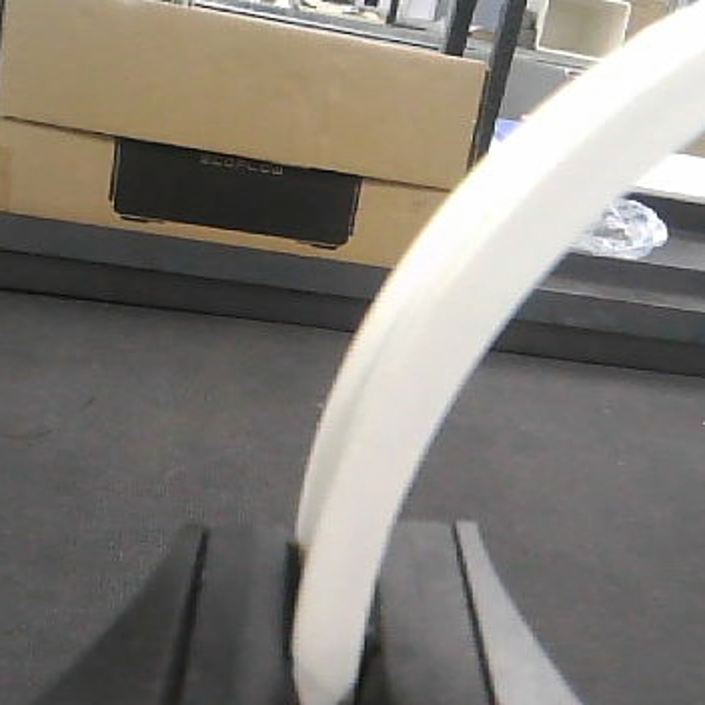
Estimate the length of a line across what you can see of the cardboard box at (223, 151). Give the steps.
Real span ≈ 21.6 cm
Edge pixels: (208, 239), (247, 18)
Span in the image = √((247 − 208)² + (239 − 18)²) = 224 px
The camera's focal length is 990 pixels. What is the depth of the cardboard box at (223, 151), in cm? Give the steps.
Depth = focal length × real span / span in the image = 990 × 21.6 / 224 = 95.5 cm
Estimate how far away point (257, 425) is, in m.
0.810
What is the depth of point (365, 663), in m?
0.085
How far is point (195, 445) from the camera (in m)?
0.765
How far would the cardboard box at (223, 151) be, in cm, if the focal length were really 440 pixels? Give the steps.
Depth = focal length × real span / span in the image = 440 × 21.6 / 224 = 42.4 cm
